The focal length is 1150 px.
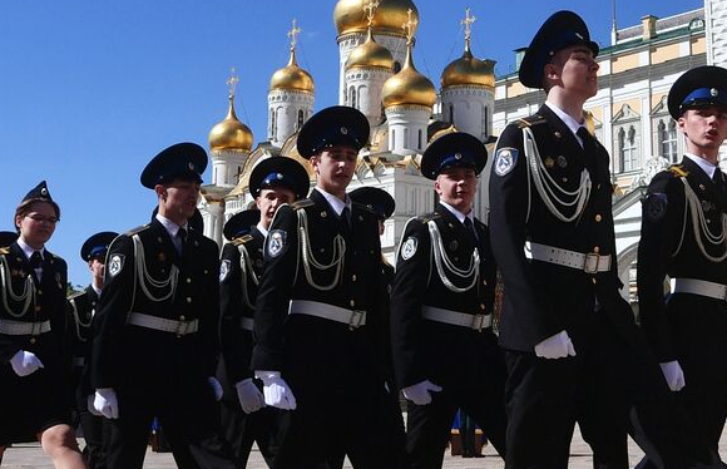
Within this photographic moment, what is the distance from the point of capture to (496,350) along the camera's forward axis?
5.47 metres

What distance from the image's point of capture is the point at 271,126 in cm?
5924

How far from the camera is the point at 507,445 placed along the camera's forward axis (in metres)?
3.95

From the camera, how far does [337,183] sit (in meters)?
4.96

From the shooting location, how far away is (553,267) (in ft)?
12.8

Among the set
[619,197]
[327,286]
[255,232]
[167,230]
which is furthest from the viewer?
[619,197]

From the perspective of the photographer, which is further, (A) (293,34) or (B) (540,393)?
(A) (293,34)

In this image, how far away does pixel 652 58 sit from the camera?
159 feet

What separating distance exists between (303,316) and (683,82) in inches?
76.5

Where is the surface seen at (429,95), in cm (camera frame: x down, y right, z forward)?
(-604, 290, 4998)

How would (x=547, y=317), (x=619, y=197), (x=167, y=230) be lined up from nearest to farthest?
(x=547, y=317)
(x=167, y=230)
(x=619, y=197)

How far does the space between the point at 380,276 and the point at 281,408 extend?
76 cm

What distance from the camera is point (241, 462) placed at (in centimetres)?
676

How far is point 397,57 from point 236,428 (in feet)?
159

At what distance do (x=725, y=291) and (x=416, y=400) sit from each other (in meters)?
1.48

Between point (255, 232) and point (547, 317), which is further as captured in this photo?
point (255, 232)

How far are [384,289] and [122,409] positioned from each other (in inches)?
57.0

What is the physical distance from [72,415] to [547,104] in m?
3.42

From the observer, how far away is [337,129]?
198 inches

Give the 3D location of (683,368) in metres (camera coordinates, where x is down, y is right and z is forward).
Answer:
(0.52, 1.25, 4.44)

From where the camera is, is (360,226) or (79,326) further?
(79,326)

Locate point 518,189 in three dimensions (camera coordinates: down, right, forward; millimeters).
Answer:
(-153, 531, 3909)

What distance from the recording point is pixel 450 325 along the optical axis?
538 cm
